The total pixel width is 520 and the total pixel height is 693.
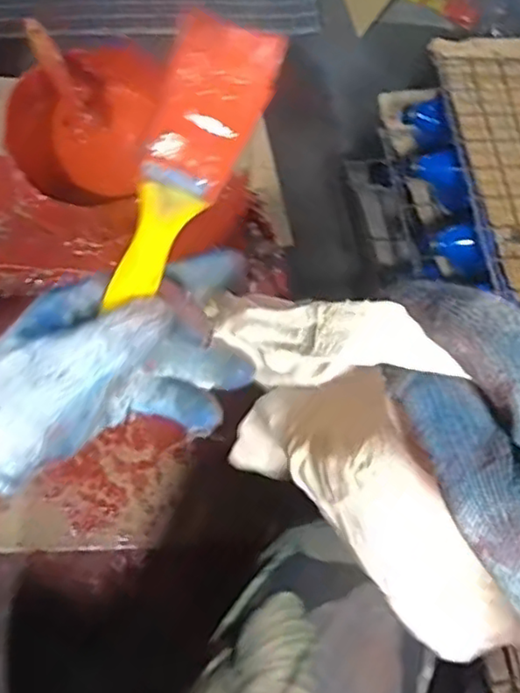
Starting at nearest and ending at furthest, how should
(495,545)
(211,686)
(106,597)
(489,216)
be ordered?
(495,545) → (211,686) → (489,216) → (106,597)

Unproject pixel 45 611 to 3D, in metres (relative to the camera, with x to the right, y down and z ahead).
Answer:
(-0.257, 0.311, 0.787)

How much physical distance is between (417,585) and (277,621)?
0.118m

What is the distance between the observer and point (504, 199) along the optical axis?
0.694 m

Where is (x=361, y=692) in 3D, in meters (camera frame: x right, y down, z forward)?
(0.055, 0.195, 0.405)

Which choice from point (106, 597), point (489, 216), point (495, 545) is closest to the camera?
point (495, 545)

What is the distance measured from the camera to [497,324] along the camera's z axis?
0.659ft

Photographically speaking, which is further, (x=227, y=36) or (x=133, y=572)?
(x=133, y=572)

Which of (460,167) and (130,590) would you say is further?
(130,590)

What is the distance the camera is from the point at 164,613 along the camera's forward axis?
813 mm

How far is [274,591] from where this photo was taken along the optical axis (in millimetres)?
438

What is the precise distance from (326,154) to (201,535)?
2.156 ft

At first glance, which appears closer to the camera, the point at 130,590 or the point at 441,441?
the point at 441,441

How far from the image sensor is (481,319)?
203 mm

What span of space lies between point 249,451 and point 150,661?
16.18 inches

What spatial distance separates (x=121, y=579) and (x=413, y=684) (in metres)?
0.477

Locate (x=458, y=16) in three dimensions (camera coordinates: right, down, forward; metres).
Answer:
(0.391, -0.652, 1.232)

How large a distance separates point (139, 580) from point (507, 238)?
1.912 ft

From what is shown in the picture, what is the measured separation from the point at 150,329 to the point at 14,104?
0.425m

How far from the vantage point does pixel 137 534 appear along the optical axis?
2.723ft

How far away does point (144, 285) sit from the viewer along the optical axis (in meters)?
0.277

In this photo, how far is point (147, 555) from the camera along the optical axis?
82.9 cm

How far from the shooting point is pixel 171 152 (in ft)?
0.780
